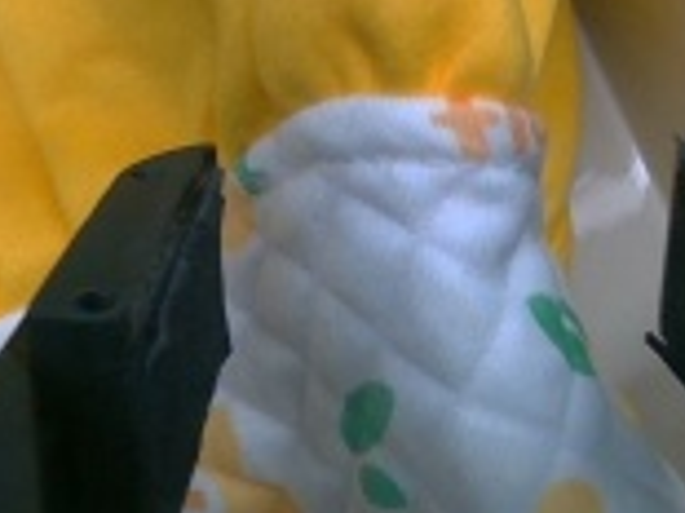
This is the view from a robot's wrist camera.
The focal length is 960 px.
Find the white quilted cloth. Give the pixel, then the depth in m.
Answer: (x=426, y=448), 0.097 m
How far is the spot at pixel (x=452, y=413) located from the spot at pixel (x=576, y=99)?
Answer: 0.081 m
